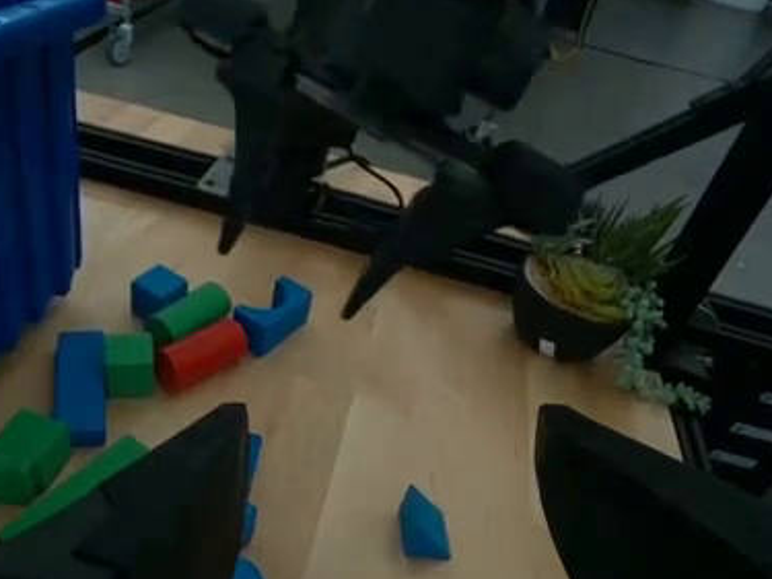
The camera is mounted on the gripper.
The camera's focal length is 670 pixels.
Question: The red block located at column 206, row 353 — how far ahead of the fingertips along the approach axis, in mm?
Answer: 317

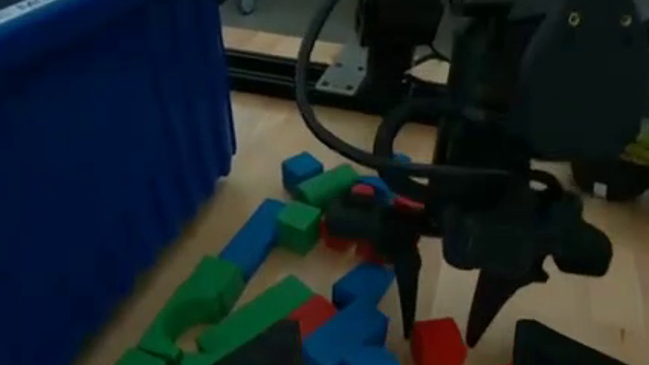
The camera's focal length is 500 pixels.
Question: The long red block located at column 318, row 309 — how far ahead of the fingertips along the approach axis, in mm?
Answer: 241

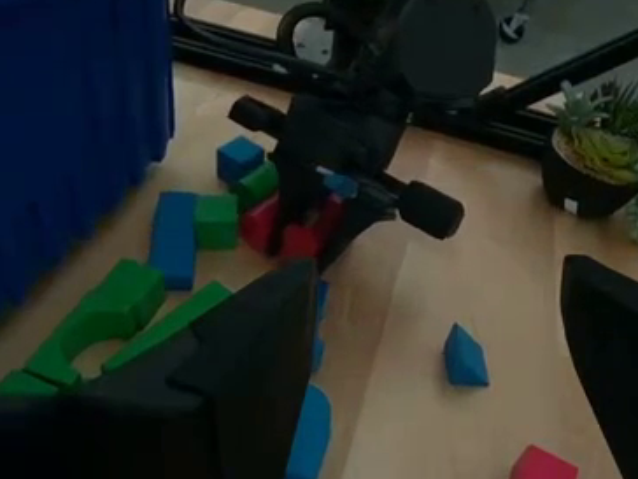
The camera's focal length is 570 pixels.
Question: The red block located at column 258, row 220 — how far ahead of the fingertips along the approach axis, in mm?
Answer: 301

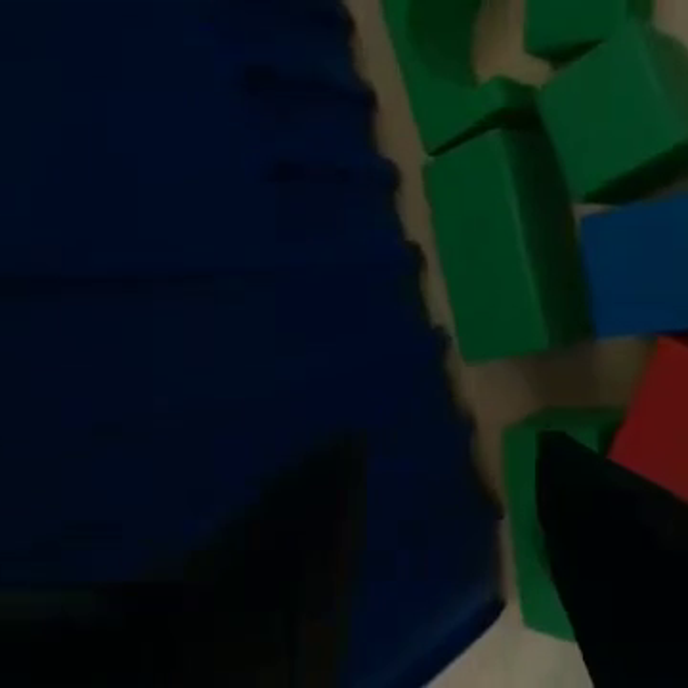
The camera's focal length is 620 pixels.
Question: The blue cube — how far ahead of the fingertips along the approach axis, in mm?
Answer: 39

